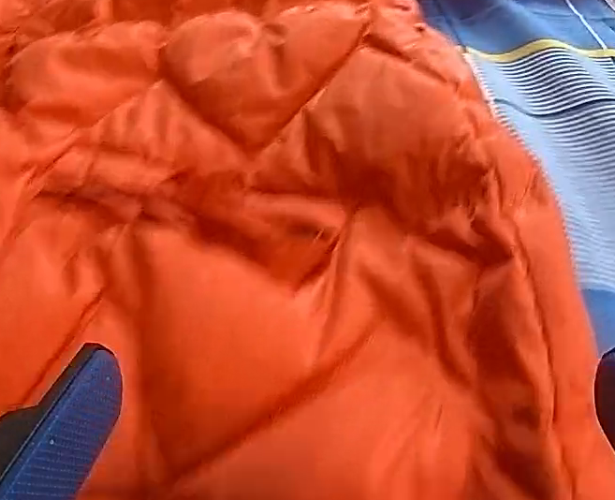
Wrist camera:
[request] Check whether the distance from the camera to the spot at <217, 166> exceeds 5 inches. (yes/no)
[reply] yes
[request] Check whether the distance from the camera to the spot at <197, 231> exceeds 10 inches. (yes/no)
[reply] no
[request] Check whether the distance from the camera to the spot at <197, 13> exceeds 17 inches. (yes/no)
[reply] no
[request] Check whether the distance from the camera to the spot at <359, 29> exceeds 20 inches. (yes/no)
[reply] no
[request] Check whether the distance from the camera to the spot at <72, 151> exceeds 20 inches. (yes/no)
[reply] no
